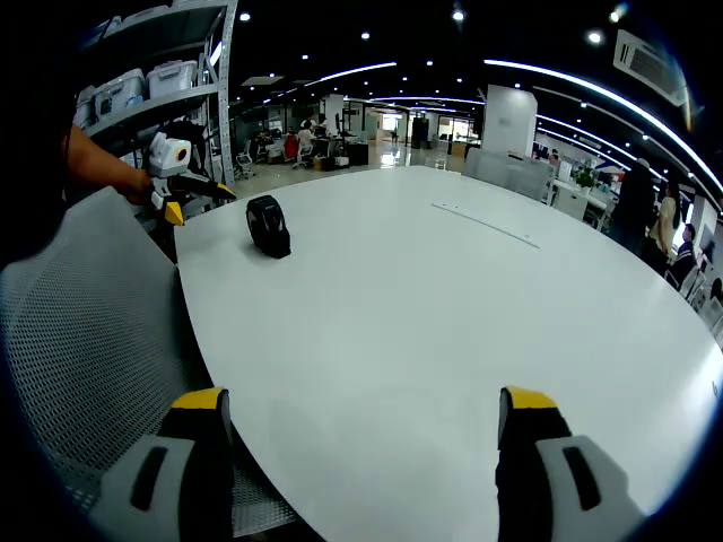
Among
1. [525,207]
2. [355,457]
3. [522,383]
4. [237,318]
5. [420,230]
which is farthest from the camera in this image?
[525,207]

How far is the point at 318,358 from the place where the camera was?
0.212 metres

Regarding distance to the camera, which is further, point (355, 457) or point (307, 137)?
point (307, 137)

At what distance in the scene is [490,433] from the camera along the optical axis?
145mm

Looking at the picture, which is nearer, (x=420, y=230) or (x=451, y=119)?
(x=420, y=230)

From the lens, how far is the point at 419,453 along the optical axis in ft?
0.457

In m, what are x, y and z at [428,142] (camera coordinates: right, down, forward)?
(1.559, -3.311, 4.925)

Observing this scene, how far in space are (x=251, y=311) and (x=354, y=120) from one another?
6361 mm

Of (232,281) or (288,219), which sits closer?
(232,281)

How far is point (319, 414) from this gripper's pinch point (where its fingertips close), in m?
0.073

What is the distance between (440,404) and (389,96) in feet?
23.054

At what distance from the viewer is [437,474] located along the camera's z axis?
123 millimetres

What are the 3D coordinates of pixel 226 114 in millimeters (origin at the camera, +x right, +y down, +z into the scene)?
(-628, -758, 759)

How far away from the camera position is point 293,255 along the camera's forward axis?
0.361m

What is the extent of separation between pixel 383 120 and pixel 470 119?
2.212 metres

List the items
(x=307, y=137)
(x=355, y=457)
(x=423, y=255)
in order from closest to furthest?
(x=355, y=457)
(x=423, y=255)
(x=307, y=137)

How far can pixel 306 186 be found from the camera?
28.09 inches

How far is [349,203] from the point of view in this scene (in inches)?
22.19

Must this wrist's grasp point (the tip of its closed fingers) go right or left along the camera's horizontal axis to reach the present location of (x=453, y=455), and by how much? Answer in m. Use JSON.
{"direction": "right", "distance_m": 0.063}

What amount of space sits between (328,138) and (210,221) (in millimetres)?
4789

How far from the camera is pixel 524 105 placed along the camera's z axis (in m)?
2.942

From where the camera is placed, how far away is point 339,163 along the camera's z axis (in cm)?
445.2

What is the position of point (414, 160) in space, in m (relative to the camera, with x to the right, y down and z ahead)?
(1.000, -2.384, 4.280)

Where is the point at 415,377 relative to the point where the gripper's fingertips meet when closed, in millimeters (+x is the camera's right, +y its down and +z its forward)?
(41, 25, 71)

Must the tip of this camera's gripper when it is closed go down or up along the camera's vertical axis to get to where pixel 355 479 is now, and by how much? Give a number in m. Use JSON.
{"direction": "down", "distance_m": 0.077}

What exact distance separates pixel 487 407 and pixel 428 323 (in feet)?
0.366

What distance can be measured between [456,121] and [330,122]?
3205 millimetres
